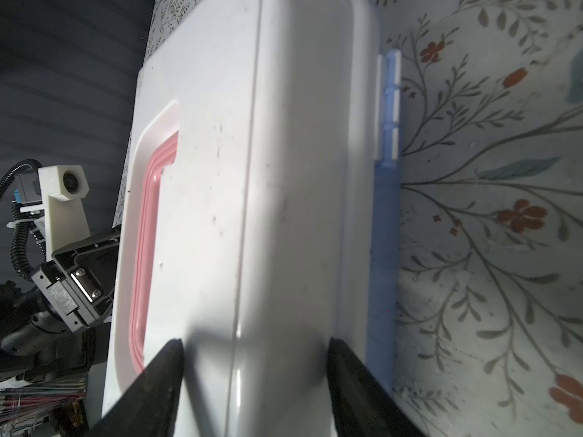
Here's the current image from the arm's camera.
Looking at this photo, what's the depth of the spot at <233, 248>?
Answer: 7.8cm
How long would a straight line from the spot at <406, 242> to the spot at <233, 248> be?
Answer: 12.9cm
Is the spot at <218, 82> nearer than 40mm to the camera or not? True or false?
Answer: False
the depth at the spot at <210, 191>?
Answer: 8.6cm
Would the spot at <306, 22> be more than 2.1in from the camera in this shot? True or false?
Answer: True
